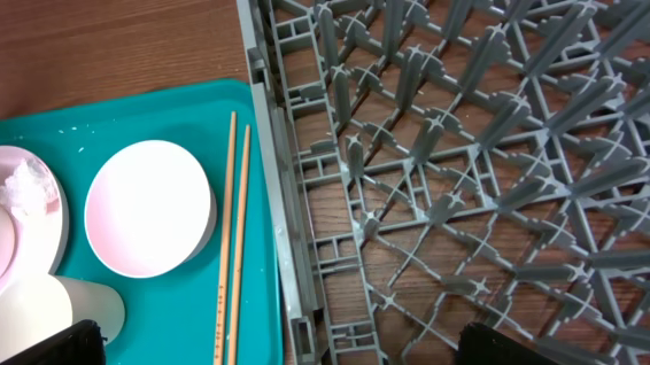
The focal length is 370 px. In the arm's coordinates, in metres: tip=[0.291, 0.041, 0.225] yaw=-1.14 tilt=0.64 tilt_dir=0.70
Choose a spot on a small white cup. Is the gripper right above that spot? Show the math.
Small white cup: pixel (46, 302)
Going straight down, the gripper lands at: (332, 294)
Error right in the image ≈ -0.214 m
Error up in the image ≈ -0.005 m
Image right, in the arm's axes = (cos(yaw), sin(yaw)) = (cos(-1.14), sin(-1.14)) = (0.418, -0.909)
Image up, in the arm's axes = (-sin(yaw), cos(yaw)) = (0.909, 0.418)
Move = error right × image right + error up × image up = -0.214 × (0.418, -0.909) + (-0.005) × (0.909, 0.418) = (-0.094, 0.192) m
Goal = tip + move = (0.291, 0.041) + (-0.094, 0.192) = (0.197, 0.233) m
Length of the move = √((-0.094)² + 0.192²) = 0.214 m
Lined up (within 0.02 m)? 0.214 ≥ 0.02, so no
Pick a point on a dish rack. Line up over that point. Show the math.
Dish rack: pixel (455, 119)
Going straight down, the gripper lands at: (332, 294)
Error right in the image ≈ 0.101 m
Error up in the image ≈ 0.138 m
Image right, in the arm's axes = (cos(yaw), sin(yaw)) = (cos(-1.14), sin(-1.14)) = (0.418, -0.909)
Image up, in the arm's axes = (-sin(yaw), cos(yaw)) = (0.909, 0.418)
Move = error right × image right + error up × image up = 0.101 × (0.418, -0.909) + 0.138 × (0.909, 0.418) = (0.168, -0.034) m
Goal = tip + move = (0.291, 0.041) + (0.168, -0.034) = (0.459, 0.007) m
Length of the move = √(0.168² + (-0.034)²) = 0.171 m
Lined up before the move (within 0.02 m)? 0.171 ≥ 0.02, so no
